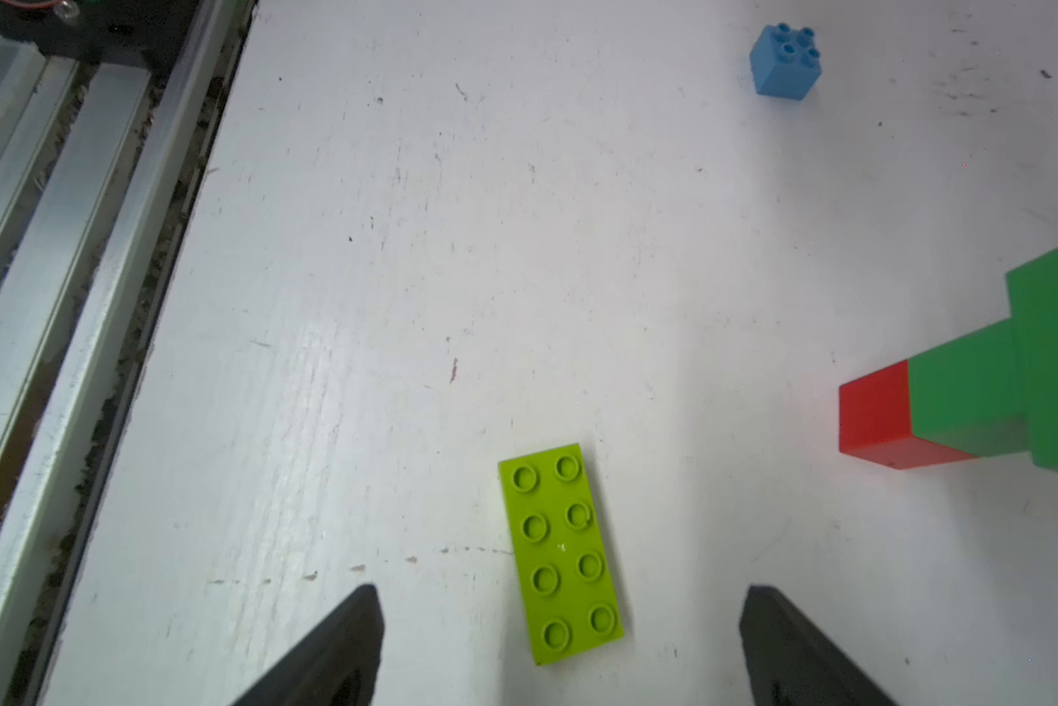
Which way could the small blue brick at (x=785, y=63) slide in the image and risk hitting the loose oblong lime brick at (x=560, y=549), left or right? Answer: Left.
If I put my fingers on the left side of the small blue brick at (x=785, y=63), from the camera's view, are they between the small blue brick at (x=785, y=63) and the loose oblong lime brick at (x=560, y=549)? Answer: Yes.
